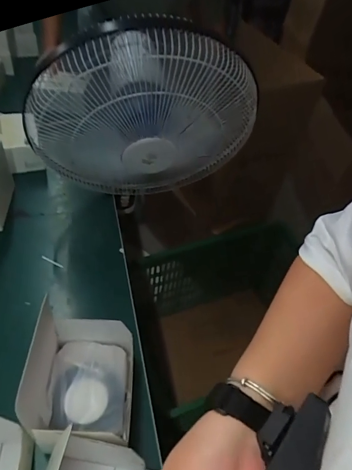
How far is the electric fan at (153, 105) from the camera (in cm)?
68.1
